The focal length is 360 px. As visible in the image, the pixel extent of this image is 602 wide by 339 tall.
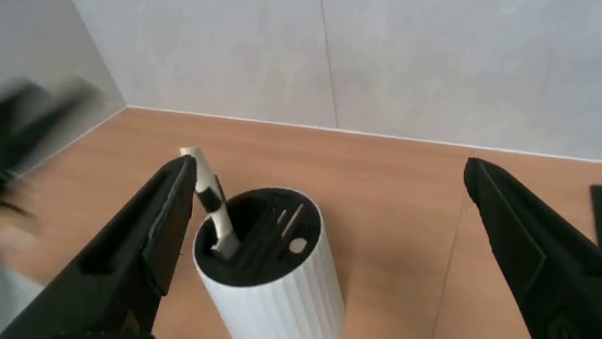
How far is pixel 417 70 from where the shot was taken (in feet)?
2.266

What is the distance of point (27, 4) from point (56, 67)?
0.159m

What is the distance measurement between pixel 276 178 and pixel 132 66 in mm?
619

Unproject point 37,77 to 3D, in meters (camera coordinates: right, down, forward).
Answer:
(-0.711, -0.249, 0.975)

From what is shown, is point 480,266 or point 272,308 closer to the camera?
point 272,308

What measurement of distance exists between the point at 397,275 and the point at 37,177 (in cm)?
103.2

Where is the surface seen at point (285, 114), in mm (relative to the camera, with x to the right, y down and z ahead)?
(-38, -139, 915)

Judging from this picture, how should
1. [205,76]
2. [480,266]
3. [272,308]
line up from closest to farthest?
[272,308] < [480,266] < [205,76]

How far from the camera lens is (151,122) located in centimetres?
115.6

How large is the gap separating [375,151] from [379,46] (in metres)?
0.225

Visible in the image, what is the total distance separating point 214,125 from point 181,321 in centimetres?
63.7

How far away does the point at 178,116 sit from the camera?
3.677 feet

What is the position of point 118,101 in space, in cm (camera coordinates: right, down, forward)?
(-59.2, -22.2, 117.5)

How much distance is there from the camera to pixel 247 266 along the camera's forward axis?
0.376 metres

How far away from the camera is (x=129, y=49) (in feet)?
3.368

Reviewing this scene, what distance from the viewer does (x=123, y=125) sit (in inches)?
46.59

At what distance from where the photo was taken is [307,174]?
781 mm

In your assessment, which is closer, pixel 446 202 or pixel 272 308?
pixel 272 308

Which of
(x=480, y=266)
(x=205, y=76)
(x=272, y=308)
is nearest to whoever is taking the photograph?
(x=272, y=308)

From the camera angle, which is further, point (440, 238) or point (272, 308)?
point (440, 238)

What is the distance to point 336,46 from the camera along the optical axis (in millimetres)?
736

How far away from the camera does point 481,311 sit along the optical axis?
1.518 feet

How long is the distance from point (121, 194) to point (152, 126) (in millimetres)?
334
